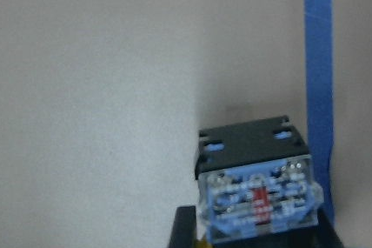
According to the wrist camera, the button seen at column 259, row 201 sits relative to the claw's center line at 3 centimetres up.
